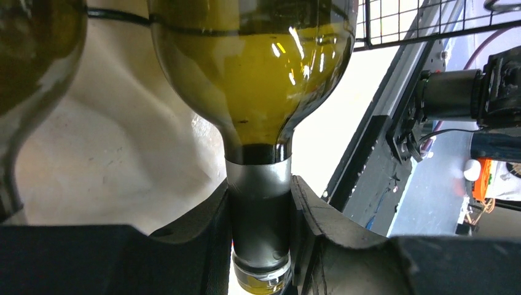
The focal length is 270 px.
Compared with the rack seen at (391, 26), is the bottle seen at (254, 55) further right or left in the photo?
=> left
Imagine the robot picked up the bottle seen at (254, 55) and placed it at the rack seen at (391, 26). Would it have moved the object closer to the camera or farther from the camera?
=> farther
